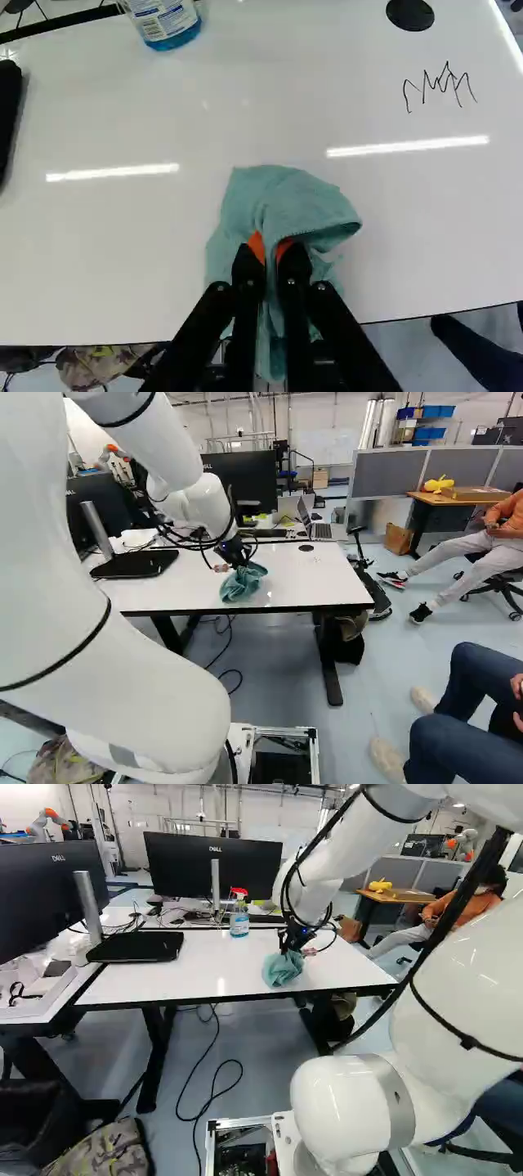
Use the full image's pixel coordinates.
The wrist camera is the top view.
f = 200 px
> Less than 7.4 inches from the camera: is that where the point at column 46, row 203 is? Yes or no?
no
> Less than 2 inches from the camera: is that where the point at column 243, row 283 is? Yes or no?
no
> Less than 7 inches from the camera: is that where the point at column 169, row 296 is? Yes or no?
no
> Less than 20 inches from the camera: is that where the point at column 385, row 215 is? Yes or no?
yes
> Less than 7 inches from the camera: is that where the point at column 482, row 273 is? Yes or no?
no
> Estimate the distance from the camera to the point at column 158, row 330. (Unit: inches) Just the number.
9.6
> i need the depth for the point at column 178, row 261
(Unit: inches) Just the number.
10.6
